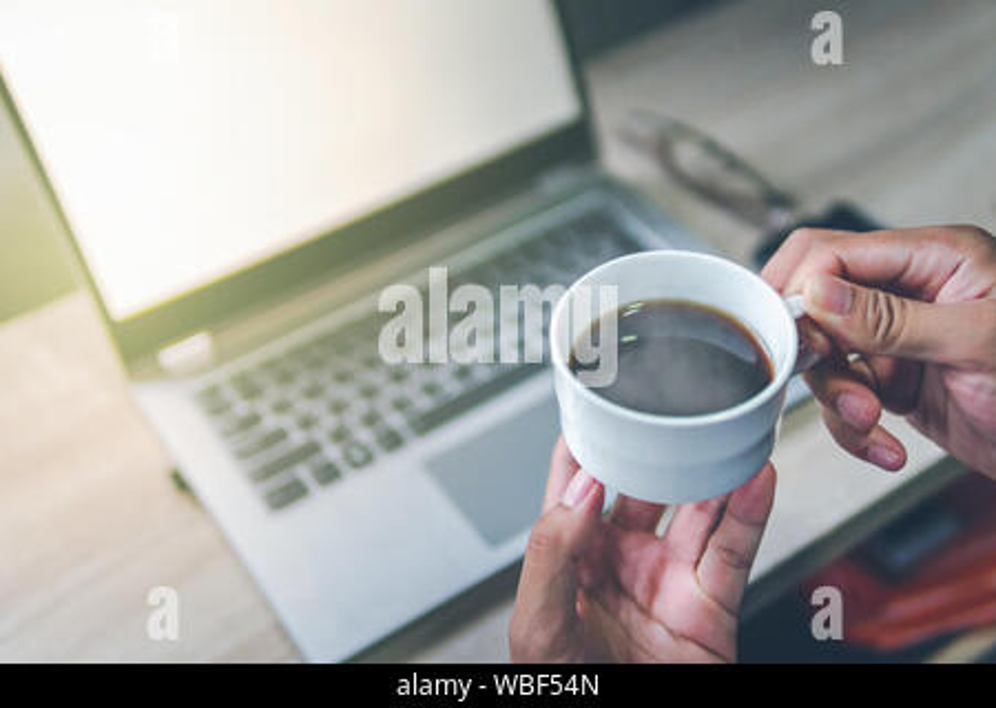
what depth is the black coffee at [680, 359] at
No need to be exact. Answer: ~0.56 m
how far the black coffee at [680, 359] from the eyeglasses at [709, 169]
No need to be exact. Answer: ~0.30 m
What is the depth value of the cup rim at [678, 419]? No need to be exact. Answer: ~0.51 m
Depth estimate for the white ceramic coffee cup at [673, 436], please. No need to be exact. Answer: ~0.51 m
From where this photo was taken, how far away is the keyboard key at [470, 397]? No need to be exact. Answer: ~0.70 m
